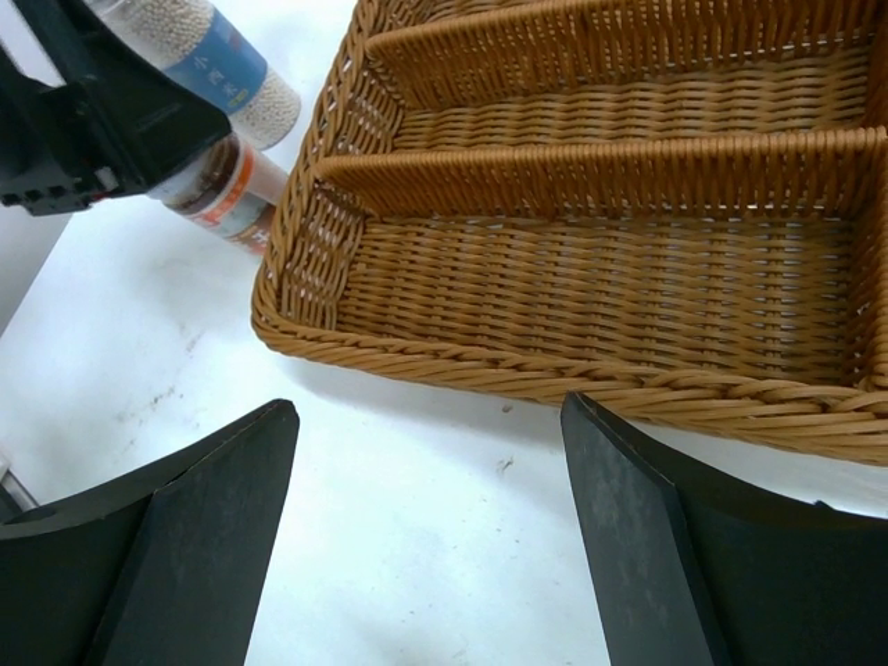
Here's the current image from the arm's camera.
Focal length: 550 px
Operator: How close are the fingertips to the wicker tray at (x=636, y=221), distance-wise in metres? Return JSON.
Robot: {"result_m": 0.165}
